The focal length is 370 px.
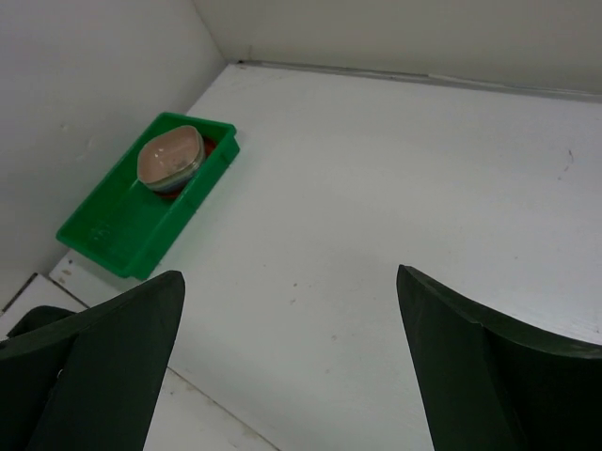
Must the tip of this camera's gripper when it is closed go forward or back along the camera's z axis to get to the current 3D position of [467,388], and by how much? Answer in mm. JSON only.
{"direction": "back", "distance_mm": 63}

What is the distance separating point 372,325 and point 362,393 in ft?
0.297

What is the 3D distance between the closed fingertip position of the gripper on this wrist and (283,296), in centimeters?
44.9

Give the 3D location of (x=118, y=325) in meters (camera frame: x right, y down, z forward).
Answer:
(-0.048, 0.025, 0.096)

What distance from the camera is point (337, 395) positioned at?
1.600 feet

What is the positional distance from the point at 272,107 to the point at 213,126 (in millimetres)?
150

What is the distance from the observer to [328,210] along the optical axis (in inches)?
25.65

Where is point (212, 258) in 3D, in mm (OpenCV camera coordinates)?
(-164, 55, 672)

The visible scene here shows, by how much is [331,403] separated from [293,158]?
458 mm

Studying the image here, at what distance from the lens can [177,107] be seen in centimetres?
98.6

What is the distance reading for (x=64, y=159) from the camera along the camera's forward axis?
78.5 cm

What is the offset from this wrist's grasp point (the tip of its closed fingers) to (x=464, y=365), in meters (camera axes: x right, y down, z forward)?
(0.044, 0.014, -0.061)

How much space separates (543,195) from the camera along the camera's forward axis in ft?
1.796

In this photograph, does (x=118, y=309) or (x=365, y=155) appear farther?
(x=365, y=155)

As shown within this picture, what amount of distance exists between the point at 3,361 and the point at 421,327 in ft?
0.348

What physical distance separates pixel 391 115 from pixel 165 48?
0.592 metres

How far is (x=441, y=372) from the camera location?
4.04 inches

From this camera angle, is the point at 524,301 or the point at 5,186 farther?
the point at 5,186

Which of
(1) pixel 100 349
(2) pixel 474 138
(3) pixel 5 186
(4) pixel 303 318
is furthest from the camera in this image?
(3) pixel 5 186

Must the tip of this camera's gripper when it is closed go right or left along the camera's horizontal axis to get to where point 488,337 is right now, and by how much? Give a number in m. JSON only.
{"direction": "right", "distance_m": 0.045}

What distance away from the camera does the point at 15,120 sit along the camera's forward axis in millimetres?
696

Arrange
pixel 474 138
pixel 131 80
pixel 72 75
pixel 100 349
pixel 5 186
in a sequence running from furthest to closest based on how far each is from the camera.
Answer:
pixel 131 80 > pixel 72 75 > pixel 5 186 > pixel 474 138 > pixel 100 349

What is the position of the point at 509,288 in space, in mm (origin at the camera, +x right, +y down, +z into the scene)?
(276, 81, 493)

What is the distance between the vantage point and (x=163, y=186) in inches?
29.38

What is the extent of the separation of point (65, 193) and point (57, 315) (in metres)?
0.371

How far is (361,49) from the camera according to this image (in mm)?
807

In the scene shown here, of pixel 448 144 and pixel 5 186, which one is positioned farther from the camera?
pixel 5 186
